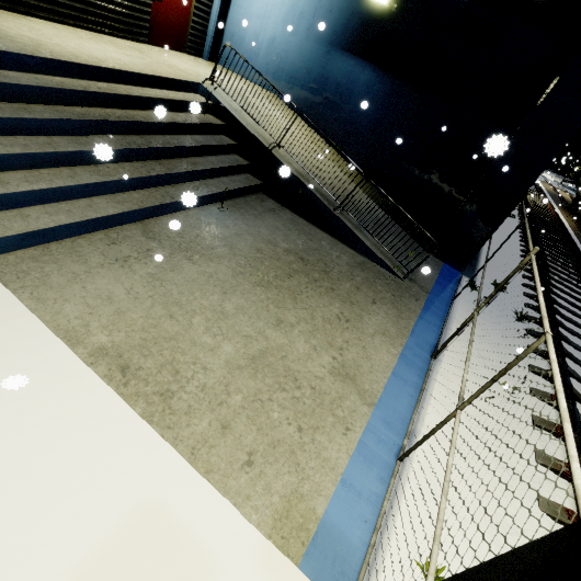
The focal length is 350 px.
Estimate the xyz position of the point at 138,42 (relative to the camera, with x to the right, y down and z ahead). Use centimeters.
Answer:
(-409, -664, 927)

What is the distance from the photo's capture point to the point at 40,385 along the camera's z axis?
2.87 metres

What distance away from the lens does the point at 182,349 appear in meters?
3.94

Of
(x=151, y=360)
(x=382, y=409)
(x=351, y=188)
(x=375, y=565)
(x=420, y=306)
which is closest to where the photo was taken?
(x=375, y=565)

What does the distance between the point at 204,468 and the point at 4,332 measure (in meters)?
2.24

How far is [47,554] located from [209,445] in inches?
54.1

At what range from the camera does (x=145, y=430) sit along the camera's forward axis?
2938mm

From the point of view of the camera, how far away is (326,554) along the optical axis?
2.91 m

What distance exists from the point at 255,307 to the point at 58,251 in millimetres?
2684

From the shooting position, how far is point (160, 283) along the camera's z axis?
464 cm

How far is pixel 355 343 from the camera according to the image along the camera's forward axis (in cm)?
531

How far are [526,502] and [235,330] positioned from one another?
3942 mm

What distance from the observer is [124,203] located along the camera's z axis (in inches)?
211

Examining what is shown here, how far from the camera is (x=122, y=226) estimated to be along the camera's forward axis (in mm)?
5291

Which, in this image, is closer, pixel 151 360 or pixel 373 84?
pixel 151 360

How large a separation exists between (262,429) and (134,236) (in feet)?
11.4

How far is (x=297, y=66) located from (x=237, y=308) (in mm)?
8968

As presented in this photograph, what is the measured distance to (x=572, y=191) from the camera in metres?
55.8

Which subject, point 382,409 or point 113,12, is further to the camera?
point 113,12

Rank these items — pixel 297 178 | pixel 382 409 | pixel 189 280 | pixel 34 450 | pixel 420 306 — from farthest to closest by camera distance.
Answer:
pixel 297 178
pixel 420 306
pixel 189 280
pixel 382 409
pixel 34 450

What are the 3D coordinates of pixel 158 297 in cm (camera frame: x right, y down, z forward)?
(-171, 10, 442)

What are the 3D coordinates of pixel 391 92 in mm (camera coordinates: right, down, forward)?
(2674, -5274, 9650)

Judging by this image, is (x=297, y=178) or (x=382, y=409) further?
(x=297, y=178)
